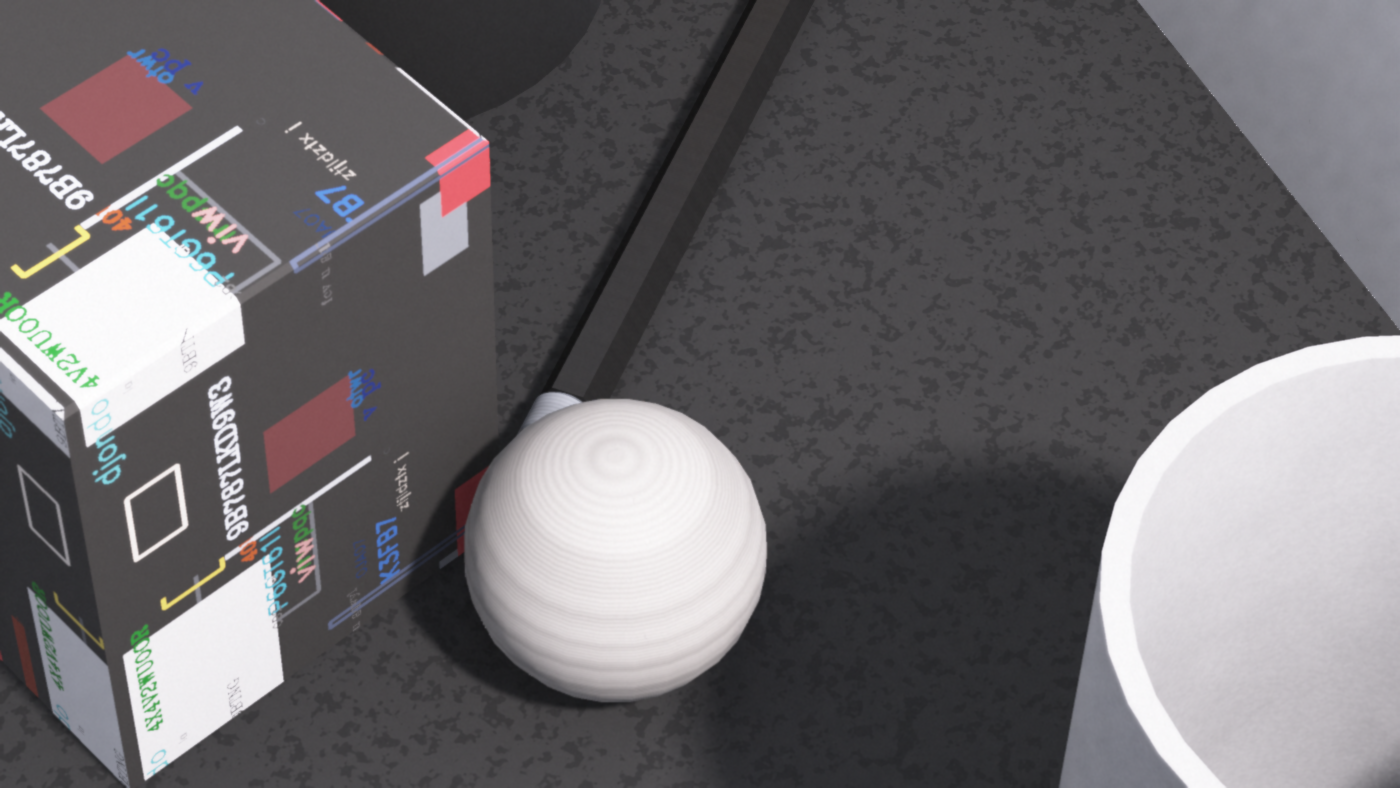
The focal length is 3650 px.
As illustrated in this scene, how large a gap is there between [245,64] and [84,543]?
6.3 cm

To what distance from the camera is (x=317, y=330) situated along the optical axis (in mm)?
443

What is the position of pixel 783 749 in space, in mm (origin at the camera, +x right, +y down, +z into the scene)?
(11, 47, 485)

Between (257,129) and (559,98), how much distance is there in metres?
0.12

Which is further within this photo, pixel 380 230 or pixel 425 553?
pixel 425 553

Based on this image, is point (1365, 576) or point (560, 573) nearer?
point (1365, 576)

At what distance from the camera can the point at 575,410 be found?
1.557 ft

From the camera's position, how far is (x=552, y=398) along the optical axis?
51.0 centimetres

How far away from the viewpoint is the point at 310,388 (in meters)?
0.45

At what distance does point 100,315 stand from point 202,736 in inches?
3.10

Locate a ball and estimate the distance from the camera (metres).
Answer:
[615,550], 0.460 metres

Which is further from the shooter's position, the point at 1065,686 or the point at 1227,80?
the point at 1227,80

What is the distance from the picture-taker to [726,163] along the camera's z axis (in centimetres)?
54.4

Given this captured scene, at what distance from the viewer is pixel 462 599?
49.9cm

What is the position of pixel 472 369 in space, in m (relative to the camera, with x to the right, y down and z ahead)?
(-0.030, -0.003, 0.475)

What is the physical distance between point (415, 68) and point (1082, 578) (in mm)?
126

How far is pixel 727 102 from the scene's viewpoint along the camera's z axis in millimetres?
547

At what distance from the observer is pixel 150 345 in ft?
1.39
